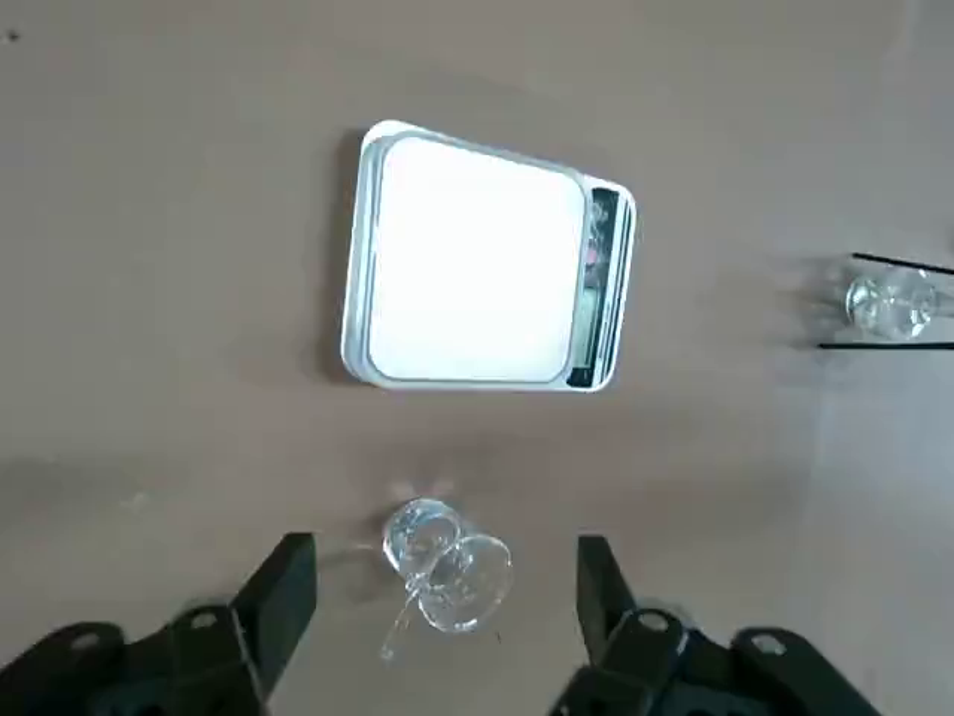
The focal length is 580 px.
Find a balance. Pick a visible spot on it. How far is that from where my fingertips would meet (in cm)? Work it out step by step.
Where the fingertips would meet: pixel (448, 554), depth ≈ 15.6 cm
Balance: pixel (477, 261), depth ≈ 34.3 cm
Ahead = object depth − fingertip depth = 34.3 − 15.6 = 18.7 cm
Right of the fingertips ≈ 0.7 cm
Down from the fingertips ≈ -11.2 cm
Straight-line distance = √(ahead² + right² + down²) = √(18.7² + 0.7² + (-11.2)²) = 21.8 cm
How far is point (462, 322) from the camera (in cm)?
34.3
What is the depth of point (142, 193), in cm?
28.5
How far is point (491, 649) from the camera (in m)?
0.431
